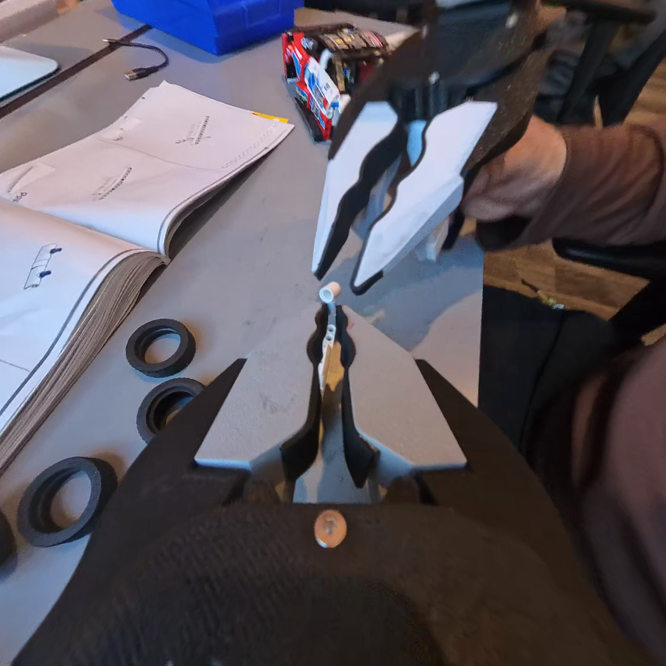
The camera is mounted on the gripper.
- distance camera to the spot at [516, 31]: 12.9cm.
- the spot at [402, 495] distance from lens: 5.8cm.
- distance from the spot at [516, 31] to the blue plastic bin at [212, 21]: 48.3cm.
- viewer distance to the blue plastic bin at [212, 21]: 40.0cm.
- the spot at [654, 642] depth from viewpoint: 15.7cm.
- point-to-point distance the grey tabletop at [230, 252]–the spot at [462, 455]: 25.3cm.
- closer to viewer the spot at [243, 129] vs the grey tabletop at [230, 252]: The grey tabletop at [230, 252].
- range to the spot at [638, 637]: 16.4cm.
